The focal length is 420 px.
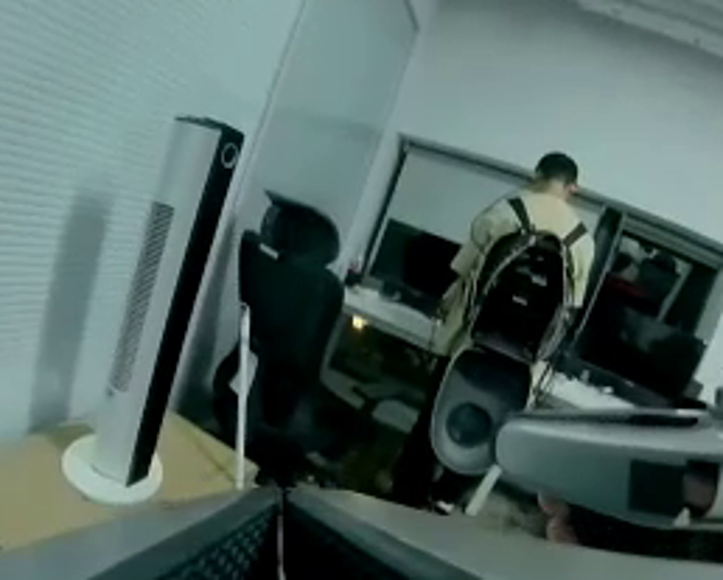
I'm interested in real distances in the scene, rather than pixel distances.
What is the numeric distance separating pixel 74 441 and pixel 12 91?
32.68 inches

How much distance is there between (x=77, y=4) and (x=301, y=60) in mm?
867

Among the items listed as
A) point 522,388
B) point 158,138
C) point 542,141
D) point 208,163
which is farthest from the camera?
point 542,141

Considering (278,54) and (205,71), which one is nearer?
(205,71)

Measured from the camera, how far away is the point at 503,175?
2.546 metres

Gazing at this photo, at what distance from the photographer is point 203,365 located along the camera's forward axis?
1.522 metres

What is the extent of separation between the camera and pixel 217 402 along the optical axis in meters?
1.378

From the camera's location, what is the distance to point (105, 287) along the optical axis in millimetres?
954

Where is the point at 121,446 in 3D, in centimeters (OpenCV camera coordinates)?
(-51.1, 35.0, 79.8)

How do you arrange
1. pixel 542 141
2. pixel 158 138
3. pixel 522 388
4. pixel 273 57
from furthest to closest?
pixel 542 141 > pixel 522 388 > pixel 273 57 > pixel 158 138

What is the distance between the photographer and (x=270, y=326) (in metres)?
1.253

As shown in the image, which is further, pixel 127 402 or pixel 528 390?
pixel 528 390

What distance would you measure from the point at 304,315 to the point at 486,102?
1.952 meters

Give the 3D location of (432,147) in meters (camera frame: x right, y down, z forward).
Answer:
(0.462, -0.893, 2.601)

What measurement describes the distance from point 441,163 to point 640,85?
1283 millimetres

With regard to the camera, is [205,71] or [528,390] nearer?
[205,71]

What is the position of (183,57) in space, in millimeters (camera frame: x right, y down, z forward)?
(-425, -584, 906)

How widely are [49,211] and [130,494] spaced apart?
26.12 inches

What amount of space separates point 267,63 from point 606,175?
200.6cm

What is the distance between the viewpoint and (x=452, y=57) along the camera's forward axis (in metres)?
2.428

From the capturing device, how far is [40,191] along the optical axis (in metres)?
0.697

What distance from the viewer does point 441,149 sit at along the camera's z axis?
101.71 inches

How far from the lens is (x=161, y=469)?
0.951m
